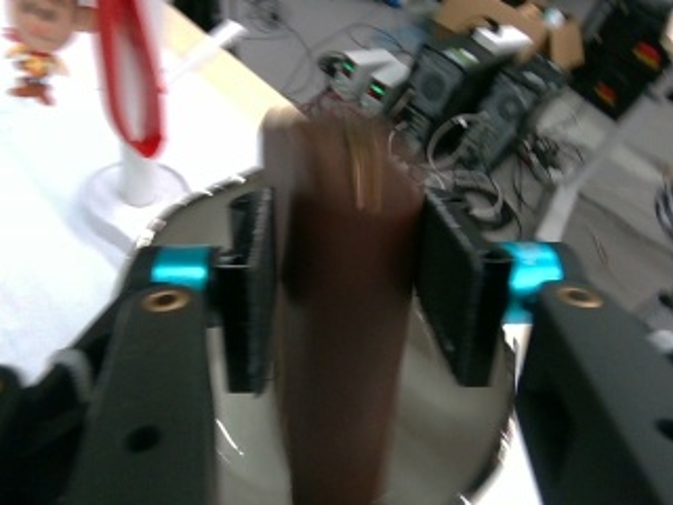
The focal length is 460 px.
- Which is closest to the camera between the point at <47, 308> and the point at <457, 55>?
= point at <47, 308>
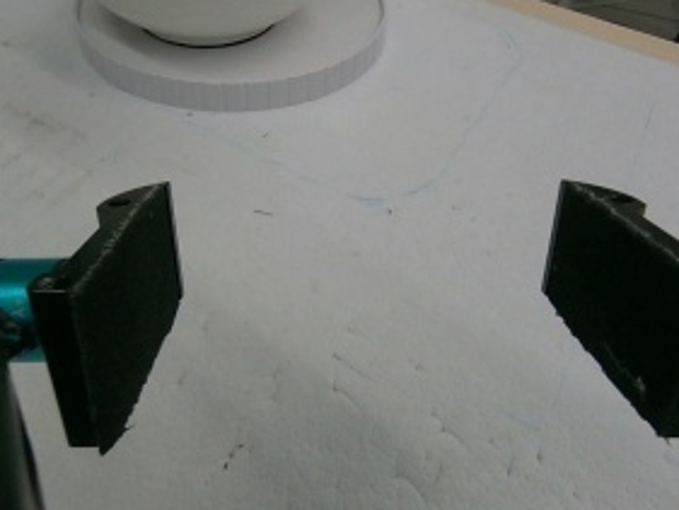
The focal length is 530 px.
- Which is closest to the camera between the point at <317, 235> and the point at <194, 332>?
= point at <194, 332>
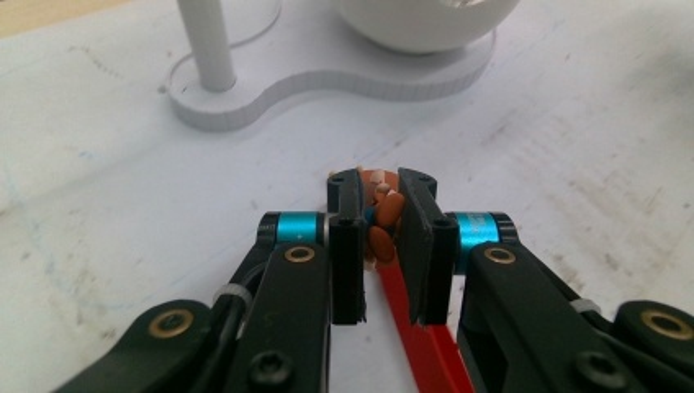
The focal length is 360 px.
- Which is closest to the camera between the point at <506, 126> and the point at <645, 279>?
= point at <645, 279>
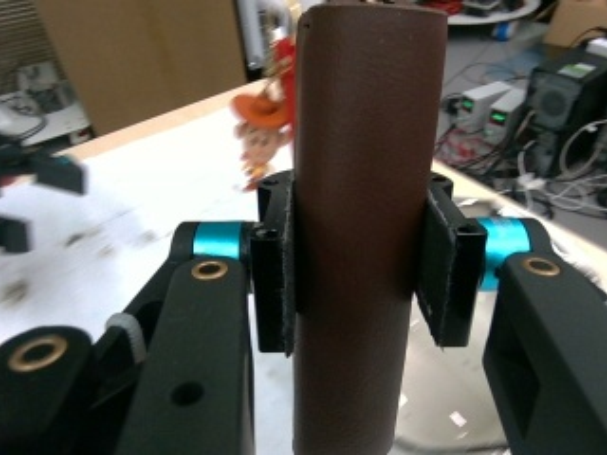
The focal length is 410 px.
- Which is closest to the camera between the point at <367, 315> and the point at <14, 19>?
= point at <367, 315>
